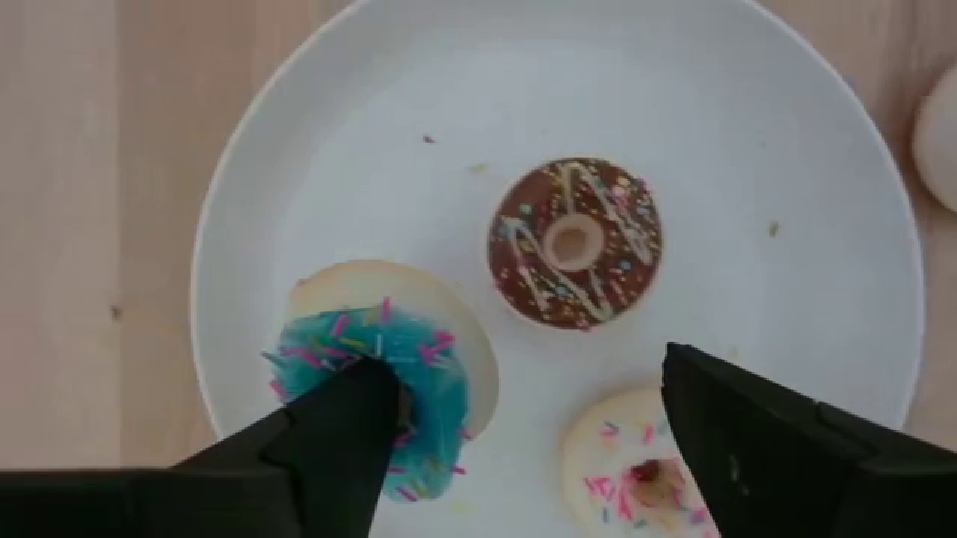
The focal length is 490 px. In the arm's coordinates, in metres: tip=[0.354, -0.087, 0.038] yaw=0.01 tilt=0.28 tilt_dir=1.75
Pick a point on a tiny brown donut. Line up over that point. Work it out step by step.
Tiny brown donut: at (576, 223)
Spot straight below the gripper: (522, 327)
Gap right in the picture ~ 0.013 m
Gap up in the picture ~ 0.031 m
Picture right, in the arm's axes = (cos(yaw), sin(yaw)) = (cos(0.01), sin(0.01)) = (1.000, 0.010)
Picture up, in the arm's axes = (-sin(yaw), cos(yaw)) = (-0.010, 1.000)
Move = gap right * picture right + gap up * picture up = 0.013 * (1.000, 0.010) + 0.031 * (-0.010, 1.000) = (0.013, 0.031) m
Goal = tip + move = (0.354, -0.087) + (0.013, 0.031) = (0.367, -0.056) m
Distance to move = sqrt(0.013**2 + 0.031**2) = 0.034 m
Lined up already (within 0.02 m)? 0.034 >= 0.02, so no
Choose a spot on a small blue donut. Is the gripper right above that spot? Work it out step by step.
Small blue donut: at (383, 334)
Spot straight below the gripper: (522, 327)
Gap right in the picture ~ -0.027 m
Gap up in the picture ~ 0.010 m
Picture right, in the arm's axes = (cos(yaw), sin(yaw)) = (cos(0.01), sin(0.01)) = (1.000, 0.010)
Picture up, in the arm's axes = (-sin(yaw), cos(yaw)) = (-0.010, 1.000)
Move = gap right * picture right + gap up * picture up = -0.027 * (1.000, 0.010) + 0.010 * (-0.010, 1.000) = (-0.027, 0.010) m
Goal = tip + move = (0.354, -0.087) + (-0.027, 0.010) = (0.327, -0.077) m
Distance to move = sqrt((-0.027)**2 + 0.010**2) = 0.029 m
Lined up (within 0.02 m)? 0.029 >= 0.02, so no
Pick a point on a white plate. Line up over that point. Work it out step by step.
White plate: at (673, 87)
Spot straight below the gripper: (522, 327)
Gap right in the picture ~ 0.042 m
Gap up in the picture ~ 0.070 m
Picture right, in the arm's axes = (cos(yaw), sin(yaw)) = (cos(0.01), sin(0.01)) = (1.000, 0.010)
Picture up, in the arm's axes = (-sin(yaw), cos(yaw)) = (-0.010, 1.000)
Move = gap right * picture right + gap up * picture up = 0.042 * (1.000, 0.010) + 0.070 * (-0.010, 1.000) = (0.041, 0.070) m
Goal = tip + move = (0.354, -0.087) + (0.041, 0.070) = (0.395, -0.017) m
Distance to move = sqrt(0.041**2 + 0.070**2) = 0.081 m
Lined up already (within 0.02 m)? 0.081 >= 0.02, so no
